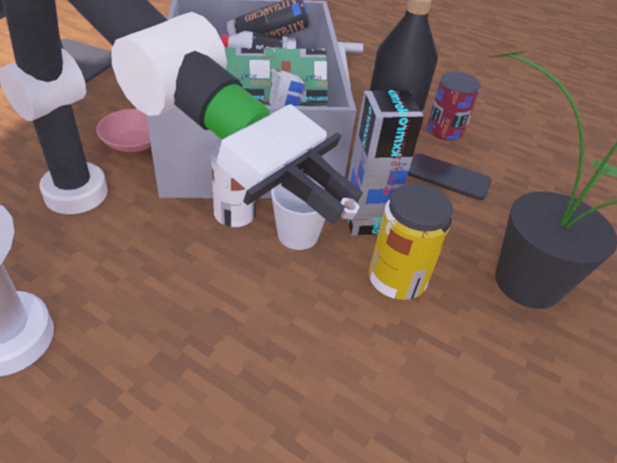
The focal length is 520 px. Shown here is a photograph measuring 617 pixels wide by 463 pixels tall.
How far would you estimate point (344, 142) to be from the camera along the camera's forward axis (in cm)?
79.1

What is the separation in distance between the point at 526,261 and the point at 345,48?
746 mm

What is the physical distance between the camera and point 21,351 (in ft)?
1.915

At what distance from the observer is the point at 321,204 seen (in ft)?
1.425

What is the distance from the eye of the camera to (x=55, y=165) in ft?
2.446

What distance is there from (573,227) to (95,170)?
70.3 cm

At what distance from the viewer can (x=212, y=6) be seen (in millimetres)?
1010

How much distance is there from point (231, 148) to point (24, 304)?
384mm

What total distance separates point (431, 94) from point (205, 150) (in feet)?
1.929

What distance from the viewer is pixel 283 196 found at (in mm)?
780

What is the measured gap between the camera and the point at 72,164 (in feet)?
2.470

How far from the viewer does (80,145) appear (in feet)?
2.473

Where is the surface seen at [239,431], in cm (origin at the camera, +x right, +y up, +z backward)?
(-7.7, -22.3, -57.7)

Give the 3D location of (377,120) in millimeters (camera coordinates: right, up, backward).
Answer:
(88, 142, -666)

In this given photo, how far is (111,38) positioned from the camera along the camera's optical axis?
0.481 meters

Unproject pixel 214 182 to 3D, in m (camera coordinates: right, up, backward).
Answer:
(-0.138, 0.072, -0.753)
